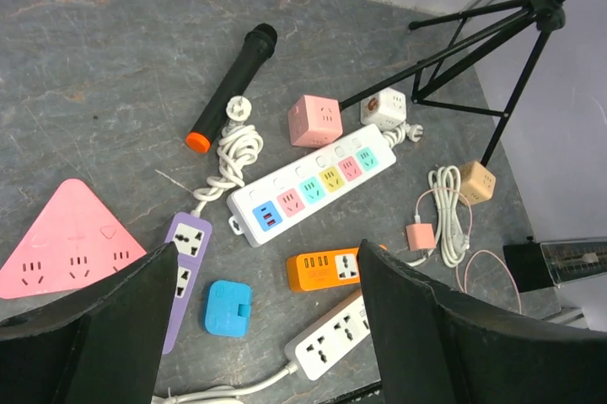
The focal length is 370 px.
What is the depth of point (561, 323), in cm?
72.1
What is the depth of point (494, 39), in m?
0.56
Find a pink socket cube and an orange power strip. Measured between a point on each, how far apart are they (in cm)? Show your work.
Pink socket cube: pixel (313, 118), depth ≈ 53.0 cm
Orange power strip: pixel (323, 269), depth ≈ 49.9 cm
Offset in the image plane ≈ 21.5 cm
Depth offset = 53.0 - 49.9 = 3.1 cm
Total distance = √(offset in the image plane² + depth offset²) = √(21.5² + 3.1²) = 21.7 cm
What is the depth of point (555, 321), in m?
0.71
